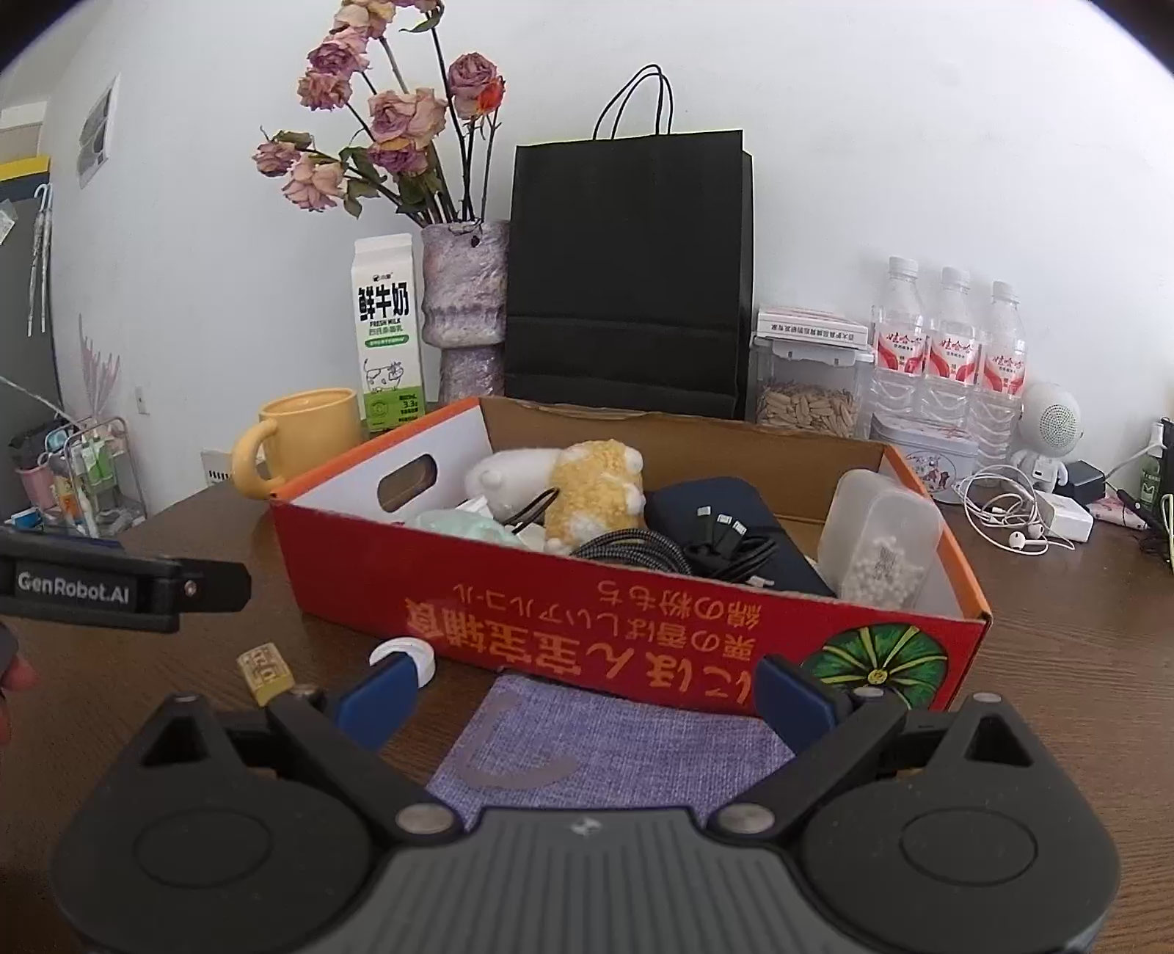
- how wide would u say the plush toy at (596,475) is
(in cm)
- The breadth of the plush toy at (596,475) is about 4.8 cm.
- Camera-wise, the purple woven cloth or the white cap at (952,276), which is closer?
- Looking at the purple woven cloth and the white cap at (952,276), what sits nearer the lens is the purple woven cloth.
